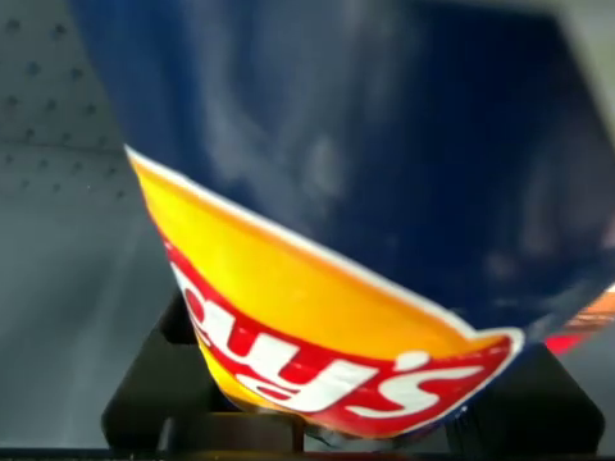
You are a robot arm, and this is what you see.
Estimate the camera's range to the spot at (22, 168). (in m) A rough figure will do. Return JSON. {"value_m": 0.30}
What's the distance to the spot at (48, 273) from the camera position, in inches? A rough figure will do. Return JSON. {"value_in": 13}
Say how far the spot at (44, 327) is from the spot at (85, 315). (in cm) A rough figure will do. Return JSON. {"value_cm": 3}
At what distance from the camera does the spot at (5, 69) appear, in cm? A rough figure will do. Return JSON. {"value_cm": 24}
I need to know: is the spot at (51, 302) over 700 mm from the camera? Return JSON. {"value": false}
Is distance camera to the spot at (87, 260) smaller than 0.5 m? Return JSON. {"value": true}
